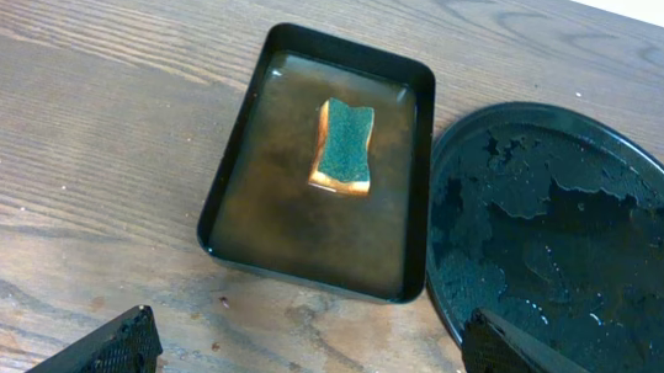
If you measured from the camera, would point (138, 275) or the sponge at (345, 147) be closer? Point (138, 275).
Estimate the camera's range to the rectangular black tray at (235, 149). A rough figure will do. 377 millimeters.
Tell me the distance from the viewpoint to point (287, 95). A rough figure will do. 427 millimeters.
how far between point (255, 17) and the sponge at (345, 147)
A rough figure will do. 215 millimeters.
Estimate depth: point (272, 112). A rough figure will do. 413 millimeters.
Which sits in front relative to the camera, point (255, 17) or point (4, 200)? Point (4, 200).
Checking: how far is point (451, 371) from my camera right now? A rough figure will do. 338 millimeters.
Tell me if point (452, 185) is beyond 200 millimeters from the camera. Yes.
